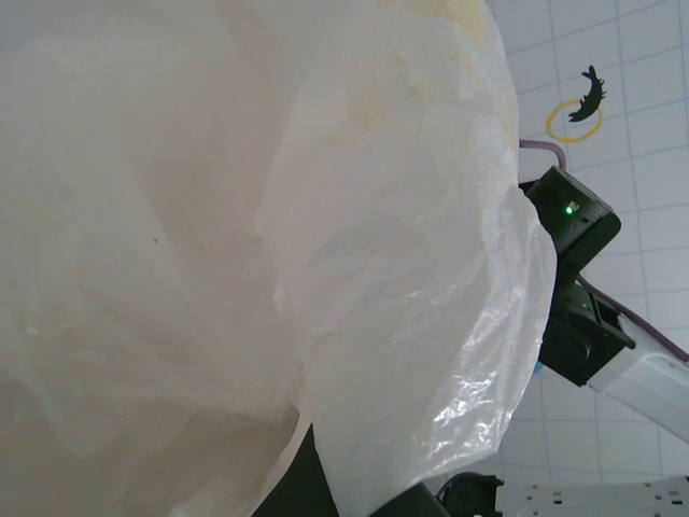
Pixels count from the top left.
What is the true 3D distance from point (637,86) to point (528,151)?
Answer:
Estimated: 17 centimetres.
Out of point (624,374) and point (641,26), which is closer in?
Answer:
Point (624,374) is closer.
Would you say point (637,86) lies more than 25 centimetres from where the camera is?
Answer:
yes
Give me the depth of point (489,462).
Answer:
81 centimetres.
